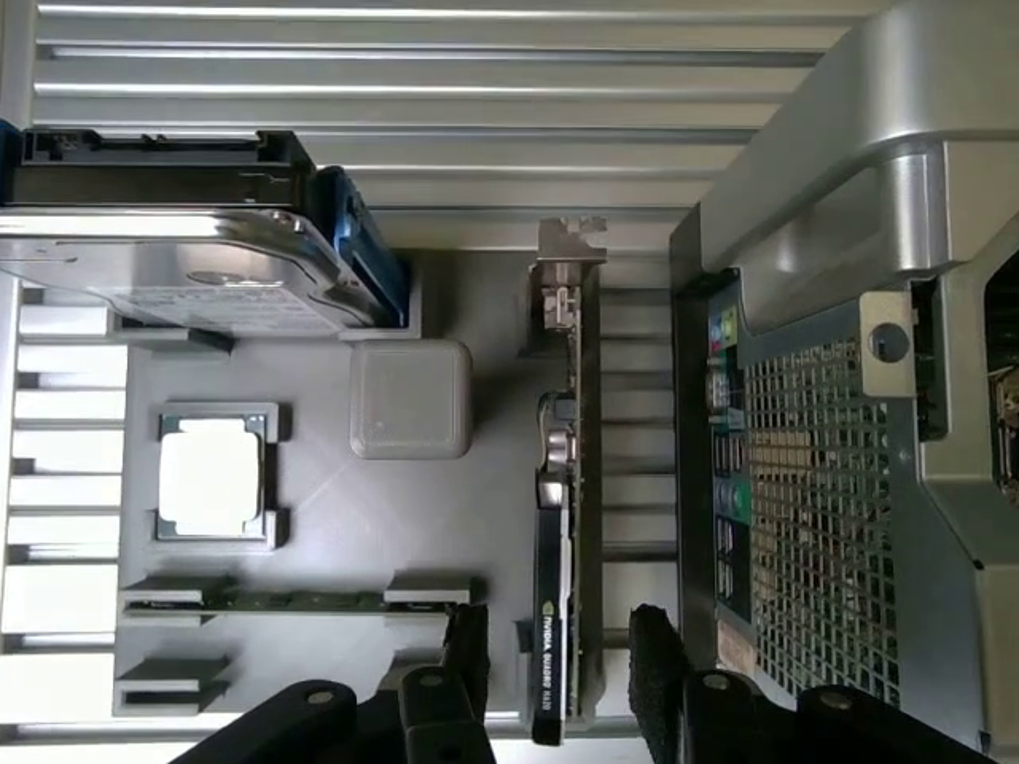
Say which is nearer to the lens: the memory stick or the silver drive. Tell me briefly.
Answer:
The silver drive, by the look of it.
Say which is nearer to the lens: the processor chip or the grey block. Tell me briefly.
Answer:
The grey block, by the look of it.
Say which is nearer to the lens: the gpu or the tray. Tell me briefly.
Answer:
The gpu, by the look of it.
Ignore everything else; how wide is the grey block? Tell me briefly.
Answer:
Looks like 2.8 centimeters.
